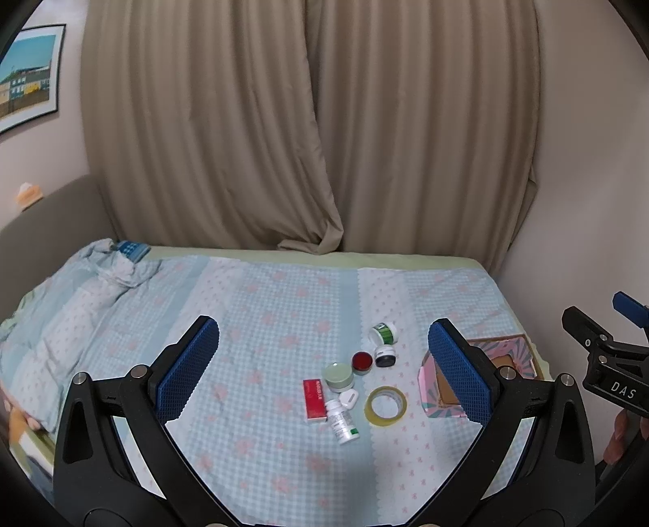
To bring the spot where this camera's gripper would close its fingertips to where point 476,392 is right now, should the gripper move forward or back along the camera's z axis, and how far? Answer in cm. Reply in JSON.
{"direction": "back", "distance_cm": 6.5}

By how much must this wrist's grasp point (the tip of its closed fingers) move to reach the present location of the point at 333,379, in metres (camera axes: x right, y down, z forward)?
(0.024, 0.289, 0.441)

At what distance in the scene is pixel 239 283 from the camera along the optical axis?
88.6 centimetres

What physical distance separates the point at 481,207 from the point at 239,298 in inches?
42.02

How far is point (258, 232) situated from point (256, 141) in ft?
1.293

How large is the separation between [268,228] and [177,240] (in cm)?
49.9

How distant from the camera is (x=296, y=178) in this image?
2.895 ft

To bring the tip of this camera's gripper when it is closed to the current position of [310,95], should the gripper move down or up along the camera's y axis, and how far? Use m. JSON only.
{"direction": "up", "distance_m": 0.563}

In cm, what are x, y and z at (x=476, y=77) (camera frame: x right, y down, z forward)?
(59.0, -68.0, 65.1)

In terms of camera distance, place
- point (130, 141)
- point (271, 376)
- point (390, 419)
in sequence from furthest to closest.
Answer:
point (130, 141) → point (271, 376) → point (390, 419)

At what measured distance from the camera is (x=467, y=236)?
1049mm

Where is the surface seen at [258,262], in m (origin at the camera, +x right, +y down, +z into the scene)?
(-0.273, 0.044, 1.002)

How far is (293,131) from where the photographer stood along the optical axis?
2.610ft

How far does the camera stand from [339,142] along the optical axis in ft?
2.838

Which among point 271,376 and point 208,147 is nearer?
point 271,376

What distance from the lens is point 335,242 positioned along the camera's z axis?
99.7 centimetres

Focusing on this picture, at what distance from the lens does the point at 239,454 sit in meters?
0.398

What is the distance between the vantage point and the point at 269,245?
3.616ft

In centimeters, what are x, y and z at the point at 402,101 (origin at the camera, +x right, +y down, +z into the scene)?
(28.5, -55.1, 75.9)

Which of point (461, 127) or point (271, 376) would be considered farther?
point (461, 127)

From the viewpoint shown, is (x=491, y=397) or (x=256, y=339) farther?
(x=256, y=339)

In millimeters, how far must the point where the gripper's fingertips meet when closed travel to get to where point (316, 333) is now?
630

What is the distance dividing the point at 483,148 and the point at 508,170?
16.0cm

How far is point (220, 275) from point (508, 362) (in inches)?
42.00

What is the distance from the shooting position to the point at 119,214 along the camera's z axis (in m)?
0.954

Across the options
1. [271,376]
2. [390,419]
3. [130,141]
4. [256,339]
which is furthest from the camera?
[130,141]

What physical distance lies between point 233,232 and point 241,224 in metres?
0.054
